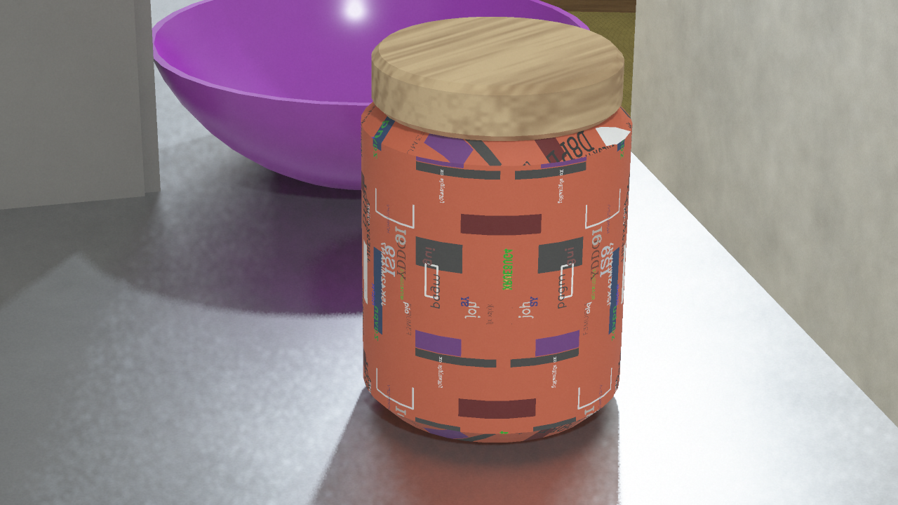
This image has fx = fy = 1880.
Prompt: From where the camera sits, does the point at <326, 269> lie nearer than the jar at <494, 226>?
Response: no

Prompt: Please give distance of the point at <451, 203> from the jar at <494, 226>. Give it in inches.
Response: 0.5 inches

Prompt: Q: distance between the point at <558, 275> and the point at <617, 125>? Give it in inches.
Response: 1.7 inches

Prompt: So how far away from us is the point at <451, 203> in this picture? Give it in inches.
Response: 19.3 inches

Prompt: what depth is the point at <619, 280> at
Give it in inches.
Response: 20.5 inches

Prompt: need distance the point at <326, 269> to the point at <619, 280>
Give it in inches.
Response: 5.6 inches

